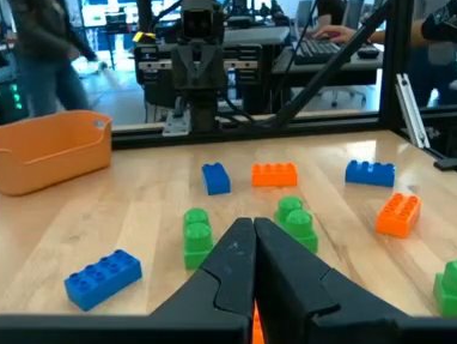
**Question:** Left or right: which way does the orange block at pixel x=397, y=217 travel to reach the blue block at pixel x=95, y=284 in this shot?
**Answer:** left

**Question:** On the screen, to get to the blue block at pixel x=95, y=284, which vertical direction does the orange block at pixel x=397, y=217 need to take?
**Answer:** down

**Question:** Is the blue block at pixel x=95, y=284 too wide for the fingers, given they open to 6 cm?
**Answer:** No.

